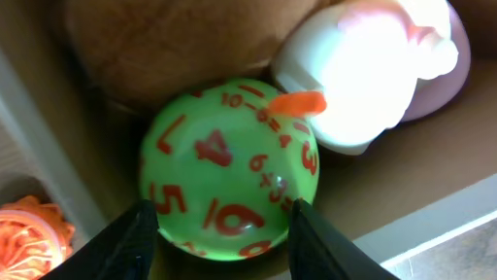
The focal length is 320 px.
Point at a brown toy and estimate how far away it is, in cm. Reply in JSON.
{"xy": [190, 1], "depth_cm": 10.0}
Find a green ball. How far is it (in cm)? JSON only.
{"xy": [229, 162], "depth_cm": 9.2}
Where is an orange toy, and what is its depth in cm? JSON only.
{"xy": [17, 242], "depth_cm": 17.1}
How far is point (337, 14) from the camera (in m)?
0.107
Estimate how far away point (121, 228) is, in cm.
7.5
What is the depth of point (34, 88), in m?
0.091
